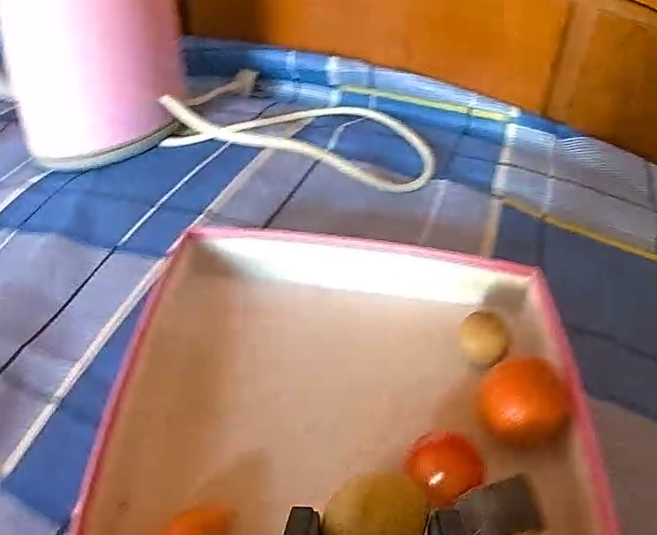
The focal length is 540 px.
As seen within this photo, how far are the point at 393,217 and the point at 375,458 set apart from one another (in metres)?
0.18

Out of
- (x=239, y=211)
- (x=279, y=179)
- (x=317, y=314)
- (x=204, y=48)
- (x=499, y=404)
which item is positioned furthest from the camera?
(x=204, y=48)

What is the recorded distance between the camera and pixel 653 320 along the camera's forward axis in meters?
0.30

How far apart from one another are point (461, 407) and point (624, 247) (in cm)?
21.8

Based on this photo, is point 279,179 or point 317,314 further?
point 279,179

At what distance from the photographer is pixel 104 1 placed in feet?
1.09

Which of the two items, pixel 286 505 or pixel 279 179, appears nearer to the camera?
pixel 286 505

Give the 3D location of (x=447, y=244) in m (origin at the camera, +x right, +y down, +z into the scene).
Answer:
(0.073, -0.015, 0.331)

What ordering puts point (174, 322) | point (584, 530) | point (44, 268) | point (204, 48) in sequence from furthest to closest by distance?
point (204, 48) > point (44, 268) > point (174, 322) > point (584, 530)

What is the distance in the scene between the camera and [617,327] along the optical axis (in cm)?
29.4

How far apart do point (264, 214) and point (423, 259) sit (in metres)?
0.12

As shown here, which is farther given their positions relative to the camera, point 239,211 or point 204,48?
point 204,48

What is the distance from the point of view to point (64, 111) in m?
0.37

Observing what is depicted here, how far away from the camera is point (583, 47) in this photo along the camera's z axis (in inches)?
17.00

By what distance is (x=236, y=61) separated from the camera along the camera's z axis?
514 mm

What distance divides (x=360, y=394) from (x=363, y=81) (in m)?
0.35

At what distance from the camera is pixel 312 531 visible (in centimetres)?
9.9

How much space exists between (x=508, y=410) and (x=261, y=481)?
0.339 ft

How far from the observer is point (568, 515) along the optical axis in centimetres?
19.0

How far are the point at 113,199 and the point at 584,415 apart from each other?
32.0 centimetres

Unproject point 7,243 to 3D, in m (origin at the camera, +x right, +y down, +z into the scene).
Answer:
(-0.217, -0.027, 0.323)

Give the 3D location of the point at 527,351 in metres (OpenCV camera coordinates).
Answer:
(0.100, 0.040, 0.258)

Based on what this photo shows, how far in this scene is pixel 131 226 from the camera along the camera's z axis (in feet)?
1.09
